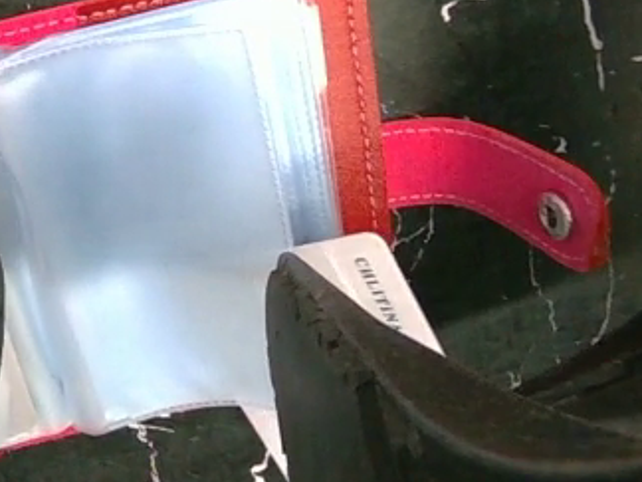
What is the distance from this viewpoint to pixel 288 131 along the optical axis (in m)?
0.18

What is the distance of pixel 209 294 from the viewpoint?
7.58 inches

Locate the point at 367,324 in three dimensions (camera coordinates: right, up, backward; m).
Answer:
(0.005, -0.010, -0.113)

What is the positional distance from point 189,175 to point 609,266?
11.6 centimetres

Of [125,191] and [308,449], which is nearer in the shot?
[308,449]

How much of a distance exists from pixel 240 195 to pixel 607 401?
7.7 cm

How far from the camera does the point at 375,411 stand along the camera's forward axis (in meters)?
0.09

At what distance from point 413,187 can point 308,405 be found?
0.10 m

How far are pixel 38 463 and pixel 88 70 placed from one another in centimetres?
10.8

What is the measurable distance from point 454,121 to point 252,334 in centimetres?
6.6

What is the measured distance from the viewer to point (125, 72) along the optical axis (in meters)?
0.16

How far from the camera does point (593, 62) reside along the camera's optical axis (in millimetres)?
205

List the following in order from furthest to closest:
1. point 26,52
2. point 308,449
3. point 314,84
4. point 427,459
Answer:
point 314,84
point 26,52
point 308,449
point 427,459

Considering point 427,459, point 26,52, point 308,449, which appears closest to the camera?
point 427,459

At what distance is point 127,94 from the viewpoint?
165mm

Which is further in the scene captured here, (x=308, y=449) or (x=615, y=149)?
(x=615, y=149)

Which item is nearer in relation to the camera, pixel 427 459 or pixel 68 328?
pixel 427 459

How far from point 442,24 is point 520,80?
2.4 cm

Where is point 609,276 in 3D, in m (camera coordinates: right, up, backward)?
(0.071, -0.008, -0.237)

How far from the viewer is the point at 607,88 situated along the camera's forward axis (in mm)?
209

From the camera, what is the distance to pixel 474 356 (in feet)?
0.78

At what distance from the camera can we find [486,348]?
238 millimetres

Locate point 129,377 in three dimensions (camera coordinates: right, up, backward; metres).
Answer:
(-0.045, -0.032, -0.198)
